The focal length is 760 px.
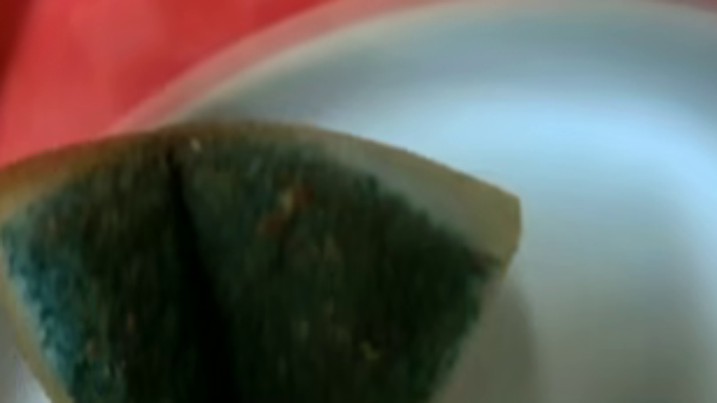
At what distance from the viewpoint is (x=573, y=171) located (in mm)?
125

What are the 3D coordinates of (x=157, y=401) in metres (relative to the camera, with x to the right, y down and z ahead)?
(-0.017, 0.017, 0.063)

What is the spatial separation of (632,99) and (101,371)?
94mm

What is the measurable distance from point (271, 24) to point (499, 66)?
0.117ft

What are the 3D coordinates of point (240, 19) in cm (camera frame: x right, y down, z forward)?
(-1.9, -2.9, 12.0)

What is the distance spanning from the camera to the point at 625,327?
5.01 inches

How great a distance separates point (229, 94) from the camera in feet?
0.35

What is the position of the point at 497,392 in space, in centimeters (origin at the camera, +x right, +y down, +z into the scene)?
(2.1, 3.0, 12.2)

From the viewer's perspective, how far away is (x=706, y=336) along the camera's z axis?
0.13 m

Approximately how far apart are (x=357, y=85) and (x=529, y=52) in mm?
27

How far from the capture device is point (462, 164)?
0.395ft

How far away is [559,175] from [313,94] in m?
0.04

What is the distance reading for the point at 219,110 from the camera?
10.7 centimetres

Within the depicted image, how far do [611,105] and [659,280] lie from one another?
0.095ft

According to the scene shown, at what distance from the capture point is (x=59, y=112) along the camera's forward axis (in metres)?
0.11

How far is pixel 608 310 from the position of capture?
127mm

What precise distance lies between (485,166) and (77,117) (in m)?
0.06

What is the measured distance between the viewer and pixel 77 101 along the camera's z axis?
0.11 m
